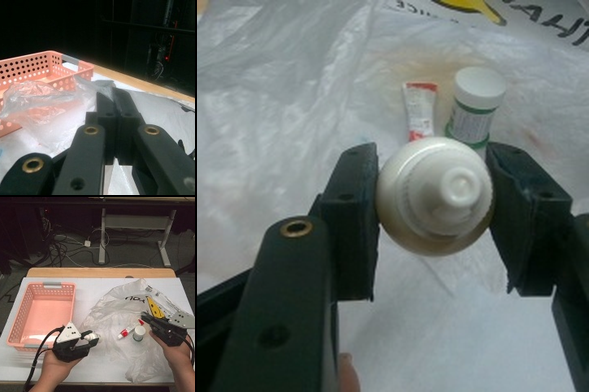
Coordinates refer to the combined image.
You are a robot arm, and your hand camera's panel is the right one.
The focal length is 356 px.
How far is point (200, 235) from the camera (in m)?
0.219
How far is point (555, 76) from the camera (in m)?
0.382
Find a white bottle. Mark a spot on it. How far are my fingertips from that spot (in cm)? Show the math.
Where the fingertips would meet: at (428, 181), depth ≈ 10.8 cm
White bottle: at (436, 197), depth ≈ 8.5 cm
Ahead = object depth - fingertip depth = 8.5 - 10.8 = -2.3 cm
Right of the fingertips ≈ 0.1 cm
Down from the fingertips ≈ 0.5 cm
Total distance = √(ahead² + right² + down²) = √((-2.3)² + 0.1² + 0.5²) = 2.4 cm
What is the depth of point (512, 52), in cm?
39.7
